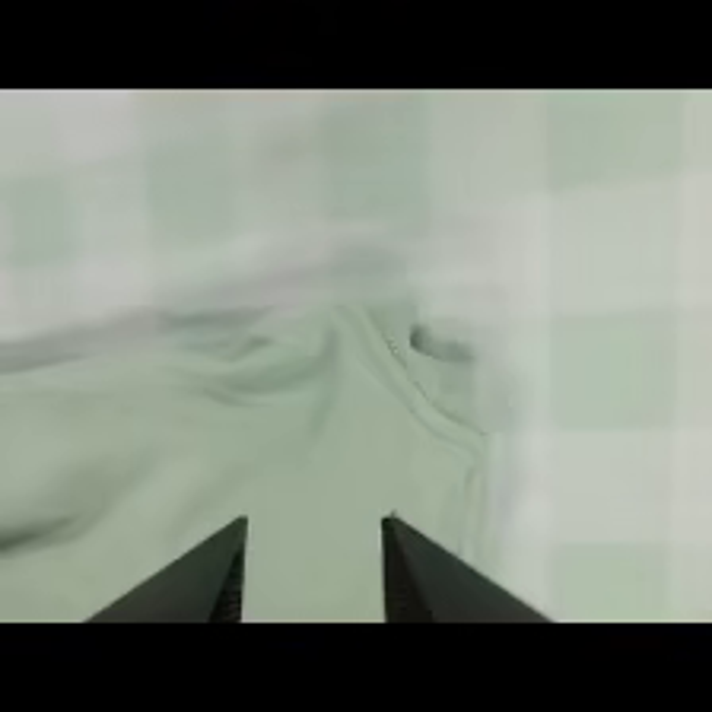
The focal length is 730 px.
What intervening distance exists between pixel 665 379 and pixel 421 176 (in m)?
0.107

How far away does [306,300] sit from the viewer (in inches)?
10.87

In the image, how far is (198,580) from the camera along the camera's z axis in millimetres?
151

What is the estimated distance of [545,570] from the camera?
0.860 feet

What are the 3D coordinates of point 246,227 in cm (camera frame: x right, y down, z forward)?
(-2.4, -6.6, 28.0)

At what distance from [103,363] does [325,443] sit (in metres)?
0.105

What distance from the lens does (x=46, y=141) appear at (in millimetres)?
313

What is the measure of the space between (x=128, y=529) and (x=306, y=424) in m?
0.100

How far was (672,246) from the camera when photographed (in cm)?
23.4

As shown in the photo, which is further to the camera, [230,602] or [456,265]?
[456,265]

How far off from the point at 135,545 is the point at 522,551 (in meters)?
0.166

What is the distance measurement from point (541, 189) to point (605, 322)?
0.049m

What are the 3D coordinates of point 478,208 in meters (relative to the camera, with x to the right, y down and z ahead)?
(0.058, -0.065, 0.249)

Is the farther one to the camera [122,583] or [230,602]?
[122,583]

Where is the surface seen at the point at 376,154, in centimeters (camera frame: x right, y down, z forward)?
(2.4, -8.7, 26.0)

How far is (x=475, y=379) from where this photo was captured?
25.8 centimetres

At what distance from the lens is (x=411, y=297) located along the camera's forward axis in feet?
0.855

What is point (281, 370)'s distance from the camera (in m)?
0.286

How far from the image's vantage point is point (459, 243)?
252 millimetres

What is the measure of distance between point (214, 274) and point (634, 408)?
0.161 m
